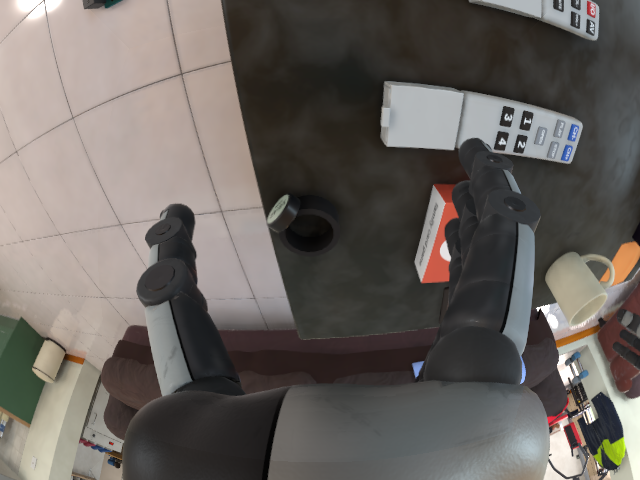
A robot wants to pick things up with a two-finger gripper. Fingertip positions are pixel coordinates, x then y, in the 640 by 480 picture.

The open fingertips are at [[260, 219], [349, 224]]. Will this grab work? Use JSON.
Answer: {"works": true}

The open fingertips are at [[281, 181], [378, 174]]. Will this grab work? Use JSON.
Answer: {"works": false, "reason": "slips"}

